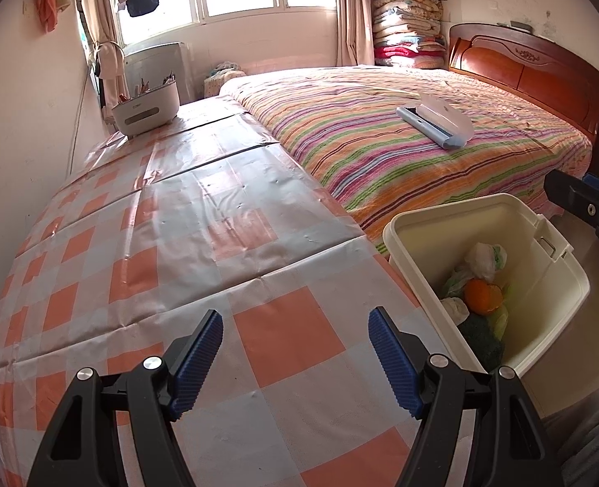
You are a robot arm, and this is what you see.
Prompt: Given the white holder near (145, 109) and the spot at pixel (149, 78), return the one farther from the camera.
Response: spot at pixel (149, 78)

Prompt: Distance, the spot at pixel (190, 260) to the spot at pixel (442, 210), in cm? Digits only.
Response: 24.2

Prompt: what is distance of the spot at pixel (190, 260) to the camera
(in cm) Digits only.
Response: 21.1

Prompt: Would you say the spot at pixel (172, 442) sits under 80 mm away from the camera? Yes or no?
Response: yes

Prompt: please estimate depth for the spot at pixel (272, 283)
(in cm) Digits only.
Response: 18.6

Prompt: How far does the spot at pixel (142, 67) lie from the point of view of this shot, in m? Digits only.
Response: 1.327

